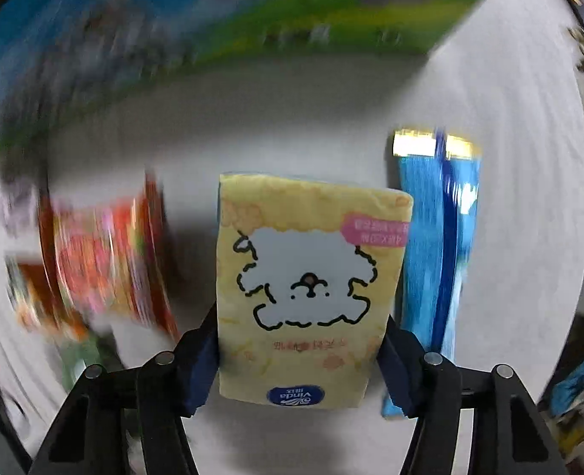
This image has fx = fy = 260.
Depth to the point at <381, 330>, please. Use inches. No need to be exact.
3 inches
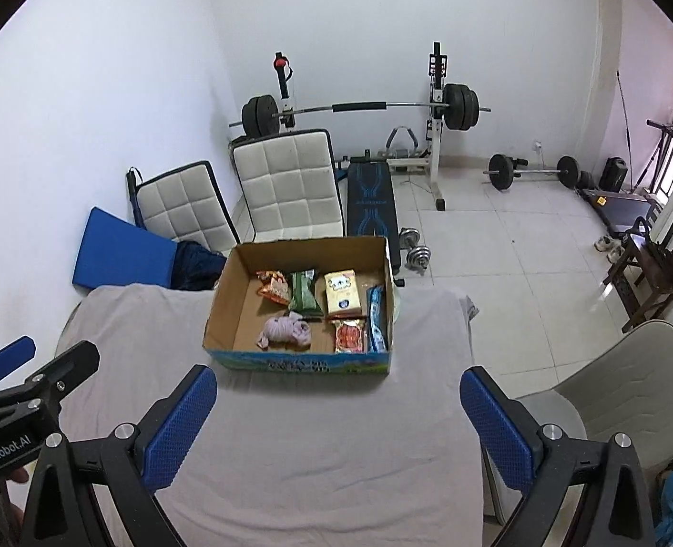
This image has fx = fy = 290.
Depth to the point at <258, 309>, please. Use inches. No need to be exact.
24 inches
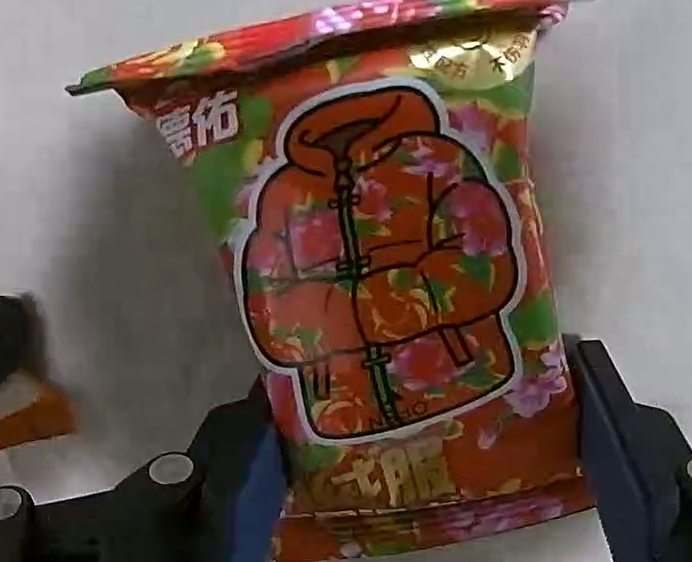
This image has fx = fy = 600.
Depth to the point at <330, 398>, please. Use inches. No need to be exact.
4 inches
